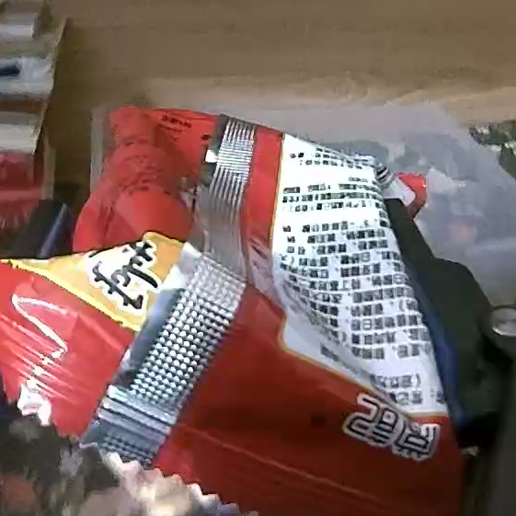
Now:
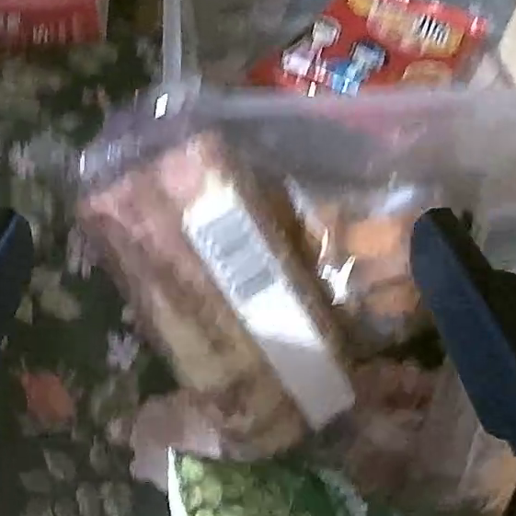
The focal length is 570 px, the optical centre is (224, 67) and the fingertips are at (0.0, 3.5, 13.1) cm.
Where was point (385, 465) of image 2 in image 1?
out of view
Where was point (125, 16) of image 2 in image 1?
[66, 199]
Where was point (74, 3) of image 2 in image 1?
[25, 197]
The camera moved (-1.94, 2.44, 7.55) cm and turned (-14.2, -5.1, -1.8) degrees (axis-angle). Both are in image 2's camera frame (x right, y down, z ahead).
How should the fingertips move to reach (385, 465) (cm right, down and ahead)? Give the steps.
In image 1: out of view, so can't triangulate
Depth by eye ≈ 13.6 cm
Right of the camera ≈ 4.9 cm
Down from the camera ≈ 12.1 cm
From the fingertips = (right, down, depth) - fingertips = (4.9, 12.1, 13.6) - (0.0, 3.5, 13.1) = (4.9, 8.6, 0.5) cm
If I closed now, would that point be between the fingertips? no
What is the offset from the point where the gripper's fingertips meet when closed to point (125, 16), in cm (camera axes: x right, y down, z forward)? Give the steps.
In image 1: (66, 199)
Lens distortion: too large to triangulate
Depth by eye ≈ 32.6 cm
Right of the camera = (x - centre x) · depth / focal length = (125 - 224) · 32.6 / 570 = -5.7 cm
Down from the camera = (y - centre y) · depth / focal length = (16 - 67) · 32.6 / 570 = -2.9 cm
From the fingertips = (right, down, depth) - fingertips = (-5.7, -2.9, 32.6) - (0.0, 3.5, 13.1) = (-5.7, -6.4, 19.5) cm
If I closed now, would that point be between the fingertips? no
